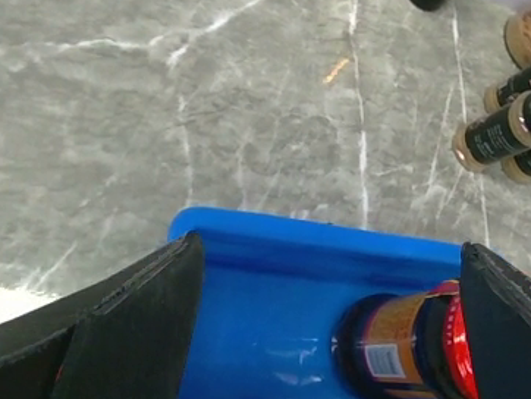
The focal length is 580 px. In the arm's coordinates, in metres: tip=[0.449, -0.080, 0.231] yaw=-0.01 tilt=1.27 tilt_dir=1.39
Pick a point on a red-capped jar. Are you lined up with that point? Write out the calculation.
Red-capped jar: at (399, 345)
Spot straight below the gripper: (168, 325)
Gap right in the image ~ 0.100 m
Gap up in the image ~ -0.012 m
Image right, in the arm's axes = (cos(yaw), sin(yaw)) = (cos(-0.01), sin(-0.01)) = (1.000, -0.010)
Image up, in the arm's axes = (-sin(yaw), cos(yaw)) = (0.010, 1.000)
Move = gap right * image right + gap up * image up = 0.100 * (1.000, -0.010) + (-0.012) * (0.010, 1.000) = (0.100, -0.013) m
New position = tip + move = (0.449, -0.080) + (0.100, -0.013) = (0.549, -0.093) m
Distance to move = sqrt(0.100**2 + (-0.013)**2) = 0.101 m
Lined up (within 0.02 m)? 0.101 >= 0.02, so no
